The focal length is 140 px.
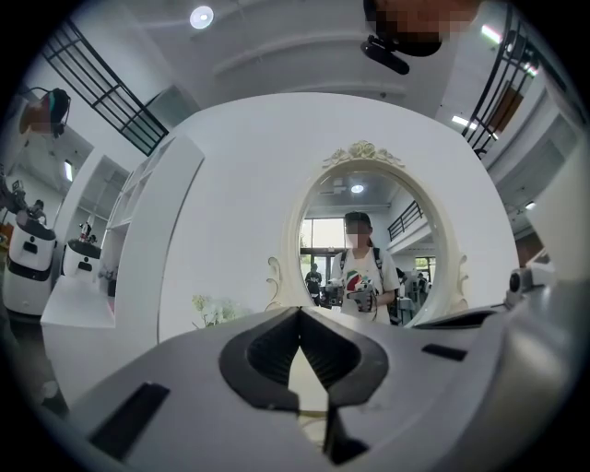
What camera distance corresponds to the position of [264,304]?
0.37 meters

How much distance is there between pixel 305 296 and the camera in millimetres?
353

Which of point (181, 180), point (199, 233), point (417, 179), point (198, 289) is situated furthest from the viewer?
point (181, 180)

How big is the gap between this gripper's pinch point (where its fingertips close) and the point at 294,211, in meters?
0.35

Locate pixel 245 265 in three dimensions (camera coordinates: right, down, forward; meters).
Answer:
(-0.171, 0.100, 0.437)

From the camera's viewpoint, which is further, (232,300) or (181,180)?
(181,180)

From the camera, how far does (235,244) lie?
481 millimetres

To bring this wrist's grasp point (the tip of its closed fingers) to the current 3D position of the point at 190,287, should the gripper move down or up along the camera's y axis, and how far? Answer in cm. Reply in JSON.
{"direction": "down", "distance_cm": 16.6}

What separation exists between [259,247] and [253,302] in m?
0.17

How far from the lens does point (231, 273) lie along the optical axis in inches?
17.46

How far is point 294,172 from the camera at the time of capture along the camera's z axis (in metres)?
0.53

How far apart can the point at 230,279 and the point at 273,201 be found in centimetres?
31.7

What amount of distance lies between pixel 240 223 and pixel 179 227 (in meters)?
0.47

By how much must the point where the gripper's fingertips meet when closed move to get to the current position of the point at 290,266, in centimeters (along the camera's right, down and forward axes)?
(-2.6, 3.4, 27.0)

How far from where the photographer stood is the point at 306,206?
457mm

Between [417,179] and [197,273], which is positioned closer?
[417,179]

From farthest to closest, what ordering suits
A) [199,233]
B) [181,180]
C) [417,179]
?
[181,180], [199,233], [417,179]

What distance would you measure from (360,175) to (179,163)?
102.8cm

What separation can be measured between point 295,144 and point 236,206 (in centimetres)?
40.1

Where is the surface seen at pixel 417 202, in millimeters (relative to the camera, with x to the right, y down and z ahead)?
(429, -120, 400)

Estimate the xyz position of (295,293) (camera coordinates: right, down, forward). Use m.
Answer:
(-0.005, 0.154, 0.352)

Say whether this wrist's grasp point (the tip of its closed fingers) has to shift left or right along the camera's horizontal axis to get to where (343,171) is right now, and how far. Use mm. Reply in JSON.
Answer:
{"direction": "right", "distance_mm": 167}

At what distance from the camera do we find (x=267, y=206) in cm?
50.1

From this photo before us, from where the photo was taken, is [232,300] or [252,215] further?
[252,215]

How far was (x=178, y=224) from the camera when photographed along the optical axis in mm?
663

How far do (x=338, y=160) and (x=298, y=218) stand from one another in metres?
0.27

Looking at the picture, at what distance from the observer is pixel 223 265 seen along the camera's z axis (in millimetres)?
466
